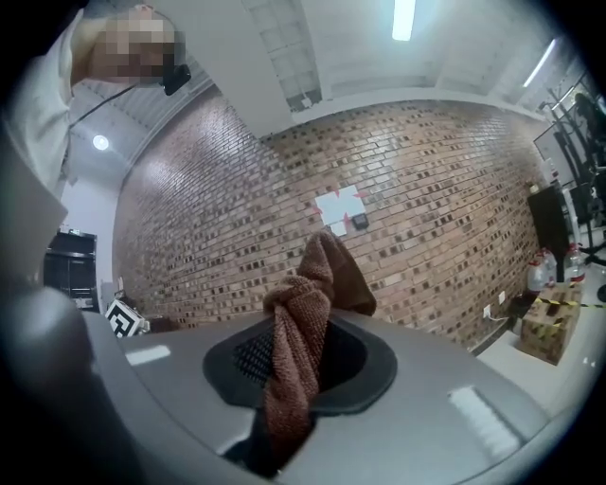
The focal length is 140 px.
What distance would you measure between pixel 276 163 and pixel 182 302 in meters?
1.719

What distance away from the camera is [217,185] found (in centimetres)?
126.9

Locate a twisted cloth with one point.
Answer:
(301,340)

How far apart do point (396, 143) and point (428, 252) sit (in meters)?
0.880

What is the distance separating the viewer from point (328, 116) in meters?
1.094

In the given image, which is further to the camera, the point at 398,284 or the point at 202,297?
the point at 202,297

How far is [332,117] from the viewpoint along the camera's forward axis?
1.080 m

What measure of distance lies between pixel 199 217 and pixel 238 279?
798mm

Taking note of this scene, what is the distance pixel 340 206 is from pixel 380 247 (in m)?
0.380

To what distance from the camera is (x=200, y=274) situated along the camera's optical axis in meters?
1.166

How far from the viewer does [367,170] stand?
0.945 meters

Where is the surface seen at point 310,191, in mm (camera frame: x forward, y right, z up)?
(1022, 49, 334)

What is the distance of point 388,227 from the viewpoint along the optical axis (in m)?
0.862

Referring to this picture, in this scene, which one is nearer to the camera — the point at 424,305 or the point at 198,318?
the point at 424,305

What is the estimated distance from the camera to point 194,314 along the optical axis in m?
1.129

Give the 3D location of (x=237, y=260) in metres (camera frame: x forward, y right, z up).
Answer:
(1.085, -0.535, -0.193)

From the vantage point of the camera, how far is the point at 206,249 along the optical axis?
118.2 centimetres

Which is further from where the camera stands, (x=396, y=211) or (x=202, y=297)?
(x=202, y=297)
